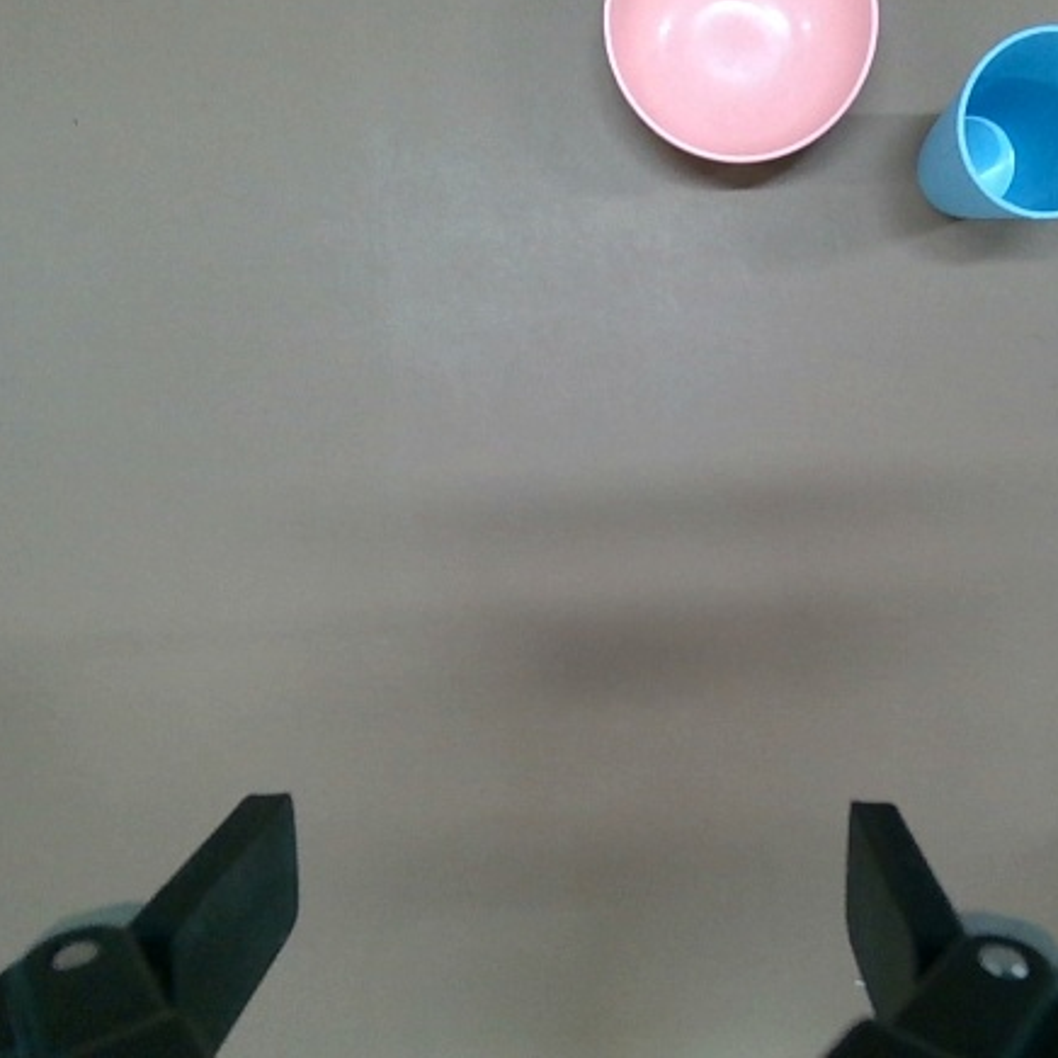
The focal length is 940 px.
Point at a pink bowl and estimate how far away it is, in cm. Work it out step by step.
Location: (741, 3)
Endpoints: (605, 27), (877, 27)
Span in the image = 877 - 605 = 272 px
Physical span ≈ 13.5 cm
Depth = focal length × physical span / span in the image = 940 × 13.5 / 272 = 46.7 cm
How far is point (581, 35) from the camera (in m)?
0.509
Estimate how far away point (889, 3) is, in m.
0.509
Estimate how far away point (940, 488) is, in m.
0.547
